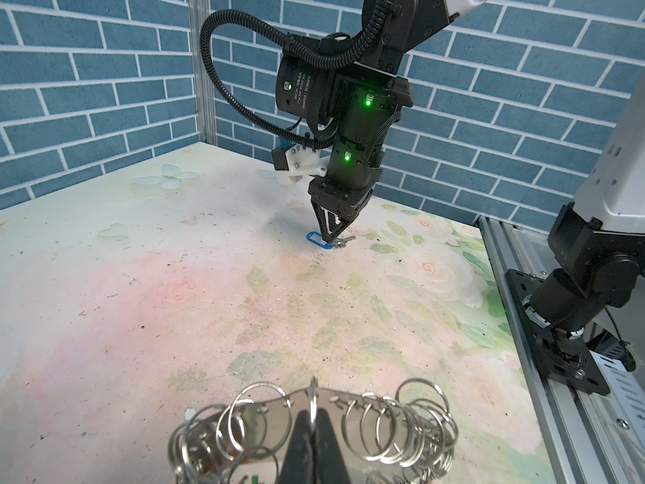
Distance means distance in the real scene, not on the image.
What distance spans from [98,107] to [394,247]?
0.573 m

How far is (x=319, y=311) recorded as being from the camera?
1.071ft

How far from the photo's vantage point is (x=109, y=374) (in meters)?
0.224

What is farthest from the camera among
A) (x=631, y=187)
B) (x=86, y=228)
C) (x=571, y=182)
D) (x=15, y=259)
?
(x=571, y=182)

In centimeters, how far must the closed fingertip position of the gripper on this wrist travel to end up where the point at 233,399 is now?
17.2

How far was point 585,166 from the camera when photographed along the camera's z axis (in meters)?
0.556

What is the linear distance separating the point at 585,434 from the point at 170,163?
0.744 m

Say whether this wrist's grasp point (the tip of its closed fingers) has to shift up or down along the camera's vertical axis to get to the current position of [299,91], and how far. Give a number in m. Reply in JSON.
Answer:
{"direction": "up", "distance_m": 0.198}

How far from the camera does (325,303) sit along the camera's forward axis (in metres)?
0.340

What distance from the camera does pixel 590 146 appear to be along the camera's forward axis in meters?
0.541

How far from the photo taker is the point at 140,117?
569 mm

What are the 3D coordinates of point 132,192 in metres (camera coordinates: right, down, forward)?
(-0.332, -0.078, 0.464)

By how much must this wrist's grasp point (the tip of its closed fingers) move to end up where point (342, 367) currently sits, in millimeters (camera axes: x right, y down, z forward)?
(25, 63, 183)

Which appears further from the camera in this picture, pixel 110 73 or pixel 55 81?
pixel 110 73

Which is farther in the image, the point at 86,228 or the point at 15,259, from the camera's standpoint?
the point at 86,228

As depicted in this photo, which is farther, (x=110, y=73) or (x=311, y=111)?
(x=110, y=73)

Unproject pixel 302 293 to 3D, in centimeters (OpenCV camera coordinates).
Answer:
(-2.7, 6.4, 34.6)

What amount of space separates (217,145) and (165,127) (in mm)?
156

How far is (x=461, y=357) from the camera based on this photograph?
315 mm

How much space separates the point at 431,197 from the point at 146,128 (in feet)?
2.146

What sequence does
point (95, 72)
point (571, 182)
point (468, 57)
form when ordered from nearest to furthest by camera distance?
point (95, 72) < point (468, 57) < point (571, 182)

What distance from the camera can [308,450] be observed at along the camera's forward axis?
6.9 centimetres

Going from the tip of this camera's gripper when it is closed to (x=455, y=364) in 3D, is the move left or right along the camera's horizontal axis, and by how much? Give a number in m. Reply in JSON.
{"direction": "right", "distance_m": 0.155}

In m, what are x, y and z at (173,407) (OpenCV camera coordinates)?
(-0.125, 0.130, 0.213)

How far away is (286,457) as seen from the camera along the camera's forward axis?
0.222 feet

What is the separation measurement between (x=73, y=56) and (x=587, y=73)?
0.836 m

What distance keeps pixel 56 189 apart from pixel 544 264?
88.3cm
